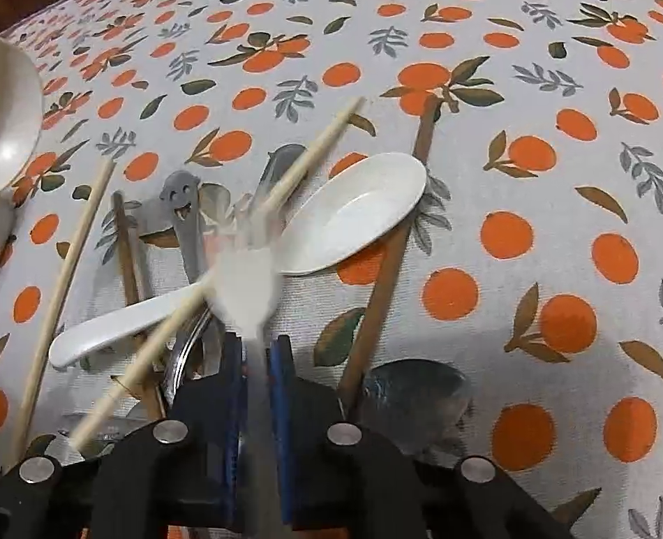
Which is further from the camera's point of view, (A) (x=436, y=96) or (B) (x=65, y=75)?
(B) (x=65, y=75)

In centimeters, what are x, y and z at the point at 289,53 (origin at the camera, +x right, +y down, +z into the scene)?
(-2.2, -13.1, 23.8)

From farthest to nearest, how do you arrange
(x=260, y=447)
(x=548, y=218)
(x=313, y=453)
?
1. (x=548, y=218)
2. (x=260, y=447)
3. (x=313, y=453)

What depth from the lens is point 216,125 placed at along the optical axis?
215 mm

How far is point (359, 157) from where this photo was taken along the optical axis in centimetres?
18.2

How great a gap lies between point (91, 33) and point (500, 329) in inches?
18.45

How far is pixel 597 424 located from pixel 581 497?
0.076 ft

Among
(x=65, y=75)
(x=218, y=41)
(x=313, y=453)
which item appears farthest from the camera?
(x=65, y=75)

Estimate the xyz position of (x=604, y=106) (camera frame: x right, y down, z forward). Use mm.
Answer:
(142, -77, 173)

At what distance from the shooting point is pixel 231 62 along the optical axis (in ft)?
0.812

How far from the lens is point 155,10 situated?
0.340 meters

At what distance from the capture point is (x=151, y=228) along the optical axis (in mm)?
184

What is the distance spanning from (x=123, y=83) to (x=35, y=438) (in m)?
0.251

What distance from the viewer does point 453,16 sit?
0.231 meters

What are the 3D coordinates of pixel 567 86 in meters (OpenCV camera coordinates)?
(0.126, -0.090, 0.184)

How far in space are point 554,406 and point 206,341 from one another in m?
0.120

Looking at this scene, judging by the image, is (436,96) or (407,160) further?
(436,96)

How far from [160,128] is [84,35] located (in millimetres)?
274

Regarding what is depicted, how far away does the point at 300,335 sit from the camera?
14.6 centimetres

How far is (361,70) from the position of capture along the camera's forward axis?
0.708 ft

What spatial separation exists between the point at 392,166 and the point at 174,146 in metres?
0.121

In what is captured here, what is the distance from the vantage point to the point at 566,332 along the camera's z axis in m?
0.128
